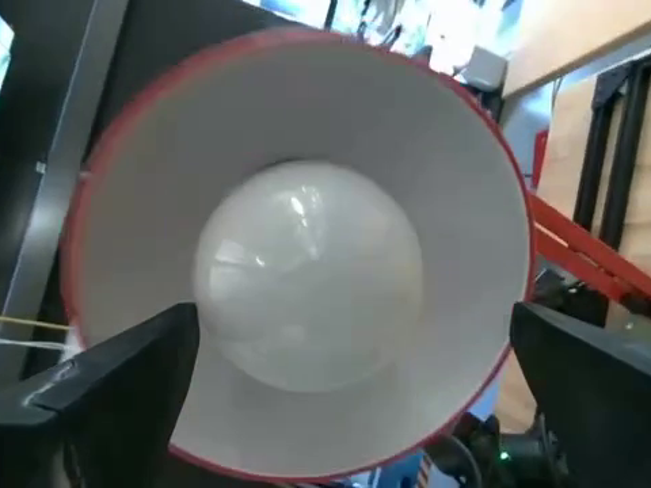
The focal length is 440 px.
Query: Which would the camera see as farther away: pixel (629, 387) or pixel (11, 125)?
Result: I think pixel (11, 125).
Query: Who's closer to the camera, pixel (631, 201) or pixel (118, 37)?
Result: Pixel (631, 201) is nearer the lens.
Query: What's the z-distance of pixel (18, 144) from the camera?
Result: Close to 2.73 metres.
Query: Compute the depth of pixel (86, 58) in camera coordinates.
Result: Depth: 2.85 metres.
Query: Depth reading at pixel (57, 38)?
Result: About 2.82 metres.
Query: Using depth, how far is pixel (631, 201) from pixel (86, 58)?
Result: That's roughly 3.22 metres.
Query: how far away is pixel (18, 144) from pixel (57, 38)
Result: About 0.74 metres.
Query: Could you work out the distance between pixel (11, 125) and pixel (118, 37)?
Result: I'd say 0.90 metres.
